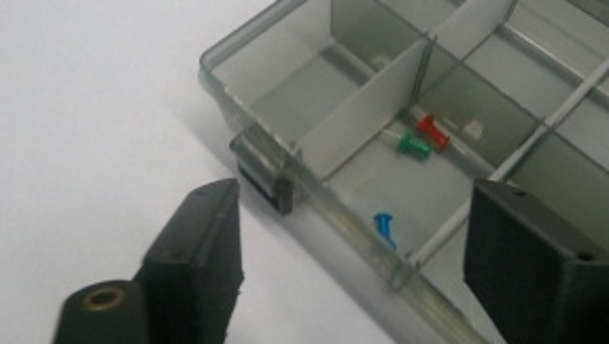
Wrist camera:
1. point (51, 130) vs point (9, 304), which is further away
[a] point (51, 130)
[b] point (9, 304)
[a]
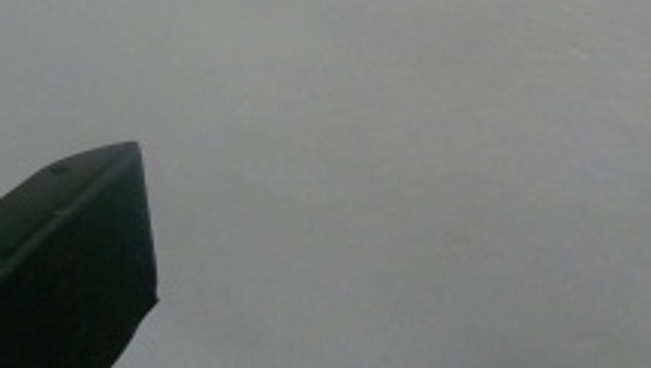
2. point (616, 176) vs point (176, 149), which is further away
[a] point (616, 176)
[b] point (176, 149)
[b]
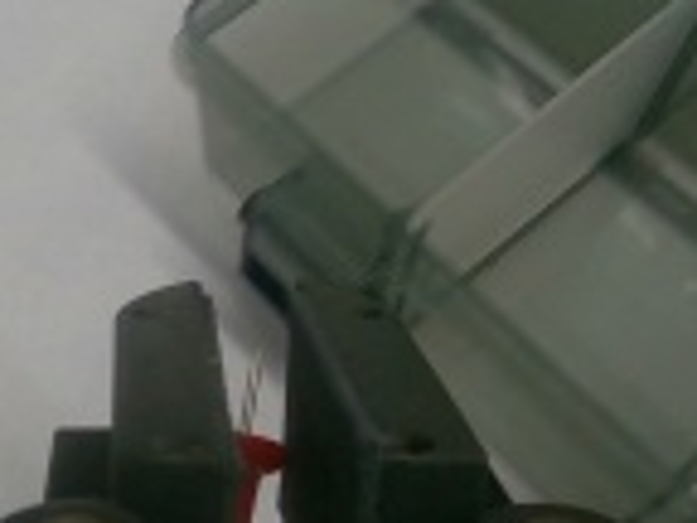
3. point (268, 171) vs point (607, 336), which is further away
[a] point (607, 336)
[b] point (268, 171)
[a]
